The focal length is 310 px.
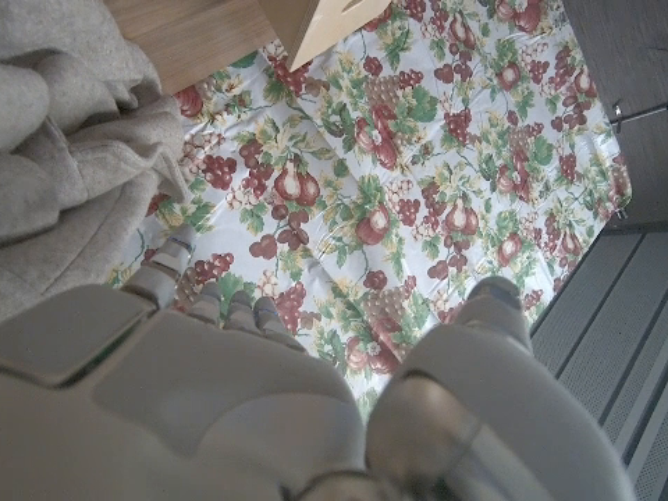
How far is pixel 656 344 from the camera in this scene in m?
1.571

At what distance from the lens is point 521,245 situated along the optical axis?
2.835 ft

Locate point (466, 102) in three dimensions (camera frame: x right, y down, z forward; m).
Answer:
(0.313, -0.327, 0.789)

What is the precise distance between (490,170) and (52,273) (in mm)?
875

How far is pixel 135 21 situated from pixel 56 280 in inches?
10.80

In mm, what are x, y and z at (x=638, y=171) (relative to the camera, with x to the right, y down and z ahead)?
(1814, -433, 2079)

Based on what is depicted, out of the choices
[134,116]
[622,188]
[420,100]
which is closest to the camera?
[134,116]

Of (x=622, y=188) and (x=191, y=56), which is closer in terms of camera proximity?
(x=191, y=56)

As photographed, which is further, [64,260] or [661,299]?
[661,299]

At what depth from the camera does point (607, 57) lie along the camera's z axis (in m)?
1.796

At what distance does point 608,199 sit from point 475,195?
1.889ft

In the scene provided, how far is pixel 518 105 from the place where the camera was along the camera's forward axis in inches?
34.40

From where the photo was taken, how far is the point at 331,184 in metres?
0.622

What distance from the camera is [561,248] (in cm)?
94.7

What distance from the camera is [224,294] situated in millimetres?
501

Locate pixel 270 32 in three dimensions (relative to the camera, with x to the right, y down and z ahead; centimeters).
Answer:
(-11.2, -34.7, 53.7)

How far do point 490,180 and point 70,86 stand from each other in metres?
0.836

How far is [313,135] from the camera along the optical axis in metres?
0.604

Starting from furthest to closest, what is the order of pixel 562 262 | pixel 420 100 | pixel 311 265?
pixel 562 262 → pixel 420 100 → pixel 311 265

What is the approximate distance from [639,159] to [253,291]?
2.508m

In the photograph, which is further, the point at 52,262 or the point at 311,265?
the point at 311,265

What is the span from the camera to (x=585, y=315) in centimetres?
171.3

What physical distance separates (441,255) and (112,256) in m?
0.683
